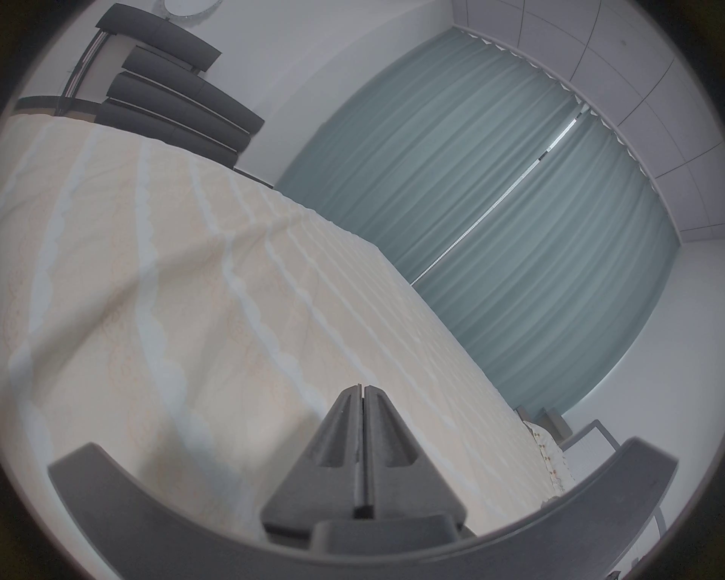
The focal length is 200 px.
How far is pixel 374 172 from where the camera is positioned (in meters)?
1.40

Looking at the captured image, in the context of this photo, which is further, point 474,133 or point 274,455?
point 474,133

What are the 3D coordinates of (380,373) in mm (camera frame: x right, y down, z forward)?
(21, 96, 215)

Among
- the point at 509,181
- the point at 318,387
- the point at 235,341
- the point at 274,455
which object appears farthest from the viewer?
the point at 509,181

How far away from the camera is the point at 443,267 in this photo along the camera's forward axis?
49.46 inches

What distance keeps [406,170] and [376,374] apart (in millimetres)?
1510

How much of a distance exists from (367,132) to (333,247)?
60.69 inches

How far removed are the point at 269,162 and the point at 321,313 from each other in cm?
199.4

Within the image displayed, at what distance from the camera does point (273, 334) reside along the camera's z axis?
0.14m

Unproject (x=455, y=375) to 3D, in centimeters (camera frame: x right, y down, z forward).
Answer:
(24.2, 21.9, 45.2)

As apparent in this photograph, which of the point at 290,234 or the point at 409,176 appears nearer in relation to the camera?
the point at 290,234

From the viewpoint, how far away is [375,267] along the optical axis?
656mm

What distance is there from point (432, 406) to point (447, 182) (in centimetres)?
142.8

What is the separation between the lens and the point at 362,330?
0.26 meters

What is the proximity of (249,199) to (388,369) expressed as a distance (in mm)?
334

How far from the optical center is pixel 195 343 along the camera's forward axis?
0.09m

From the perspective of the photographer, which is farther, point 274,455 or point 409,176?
point 409,176

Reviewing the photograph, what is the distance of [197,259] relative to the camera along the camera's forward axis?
12.9cm

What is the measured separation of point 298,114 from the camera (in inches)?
50.62

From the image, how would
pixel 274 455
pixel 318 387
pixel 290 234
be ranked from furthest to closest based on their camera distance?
pixel 290 234, pixel 318 387, pixel 274 455

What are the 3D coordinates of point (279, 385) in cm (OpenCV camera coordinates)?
(-5.4, 6.3, 11.6)

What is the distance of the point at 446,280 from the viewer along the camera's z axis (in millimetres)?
1252

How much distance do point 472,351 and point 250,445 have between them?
56.54 inches
